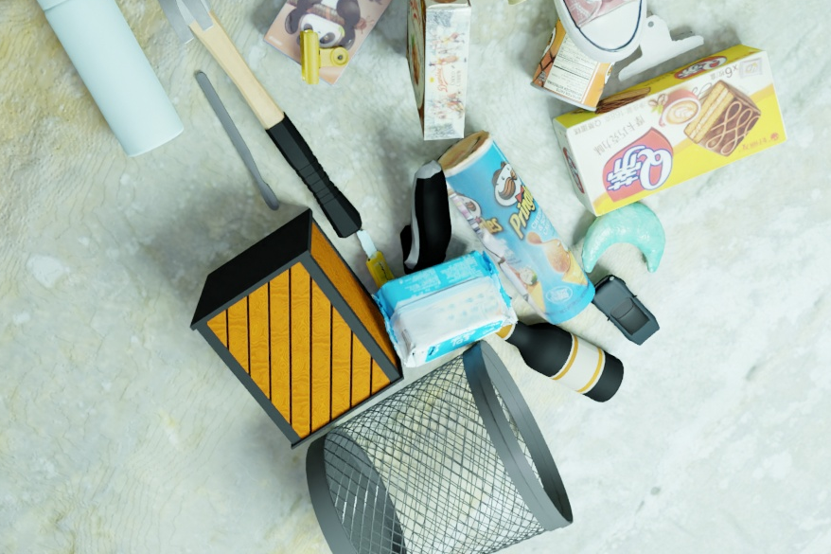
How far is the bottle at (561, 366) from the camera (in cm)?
102.3
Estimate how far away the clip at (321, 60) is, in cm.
87.2
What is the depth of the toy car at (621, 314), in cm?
102.4
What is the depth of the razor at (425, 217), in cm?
93.3
